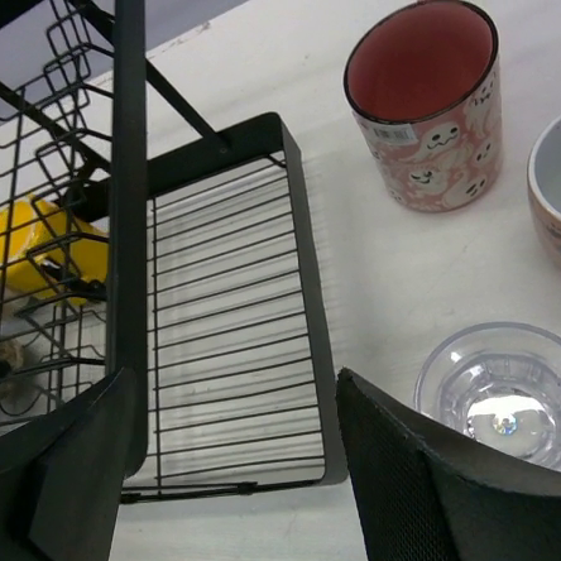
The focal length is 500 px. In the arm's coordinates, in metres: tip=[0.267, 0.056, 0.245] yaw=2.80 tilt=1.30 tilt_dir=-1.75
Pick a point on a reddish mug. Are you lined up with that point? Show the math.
Reddish mug: pixel (422, 72)
Where the gripper would land if it went straight down: (400, 436)
Error right in the image ≈ 0.059 m
Error up in the image ≈ 0.214 m
Image right, in the arm's axes = (cos(yaw), sin(yaw)) = (cos(2.80), sin(2.80)) = (-0.942, 0.335)
Image up, in the arm's axes = (-sin(yaw), cos(yaw)) = (-0.335, -0.942)
Move = error right × image right + error up × image up = 0.059 × (-0.942, 0.335) + 0.214 × (-0.335, -0.942) = (-0.127, -0.182) m
Target = tip + move = (0.267, 0.056) + (-0.127, -0.182) = (0.140, -0.126) m
Length of the move = √((-0.127)² + (-0.182)²) = 0.222 m
Lined up (within 0.02 m)? 0.222 ≥ 0.02, so no
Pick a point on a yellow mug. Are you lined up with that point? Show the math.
Yellow mug: pixel (29, 233)
Where the gripper would land if it went straight down: (400, 436)
Error right in the image ≈ -0.262 m
Error up in the image ≈ 0.169 m
Image right, in the arm's axes = (cos(yaw), sin(yaw)) = (cos(2.80), sin(2.80)) = (-0.942, 0.335)
Image up, in the arm's axes = (-sin(yaw), cos(yaw)) = (-0.335, -0.942)
Move = error right × image right + error up × image up = -0.262 × (-0.942, 0.335) + 0.169 × (-0.335, -0.942) = (0.190, -0.247) m
Target = tip + move = (0.267, 0.056) + (0.190, -0.247) = (0.457, -0.191) m
Length of the move = √(0.190² + (-0.247)²) = 0.312 m
Lined up (within 0.02 m)? 0.312 ≥ 0.02, so no
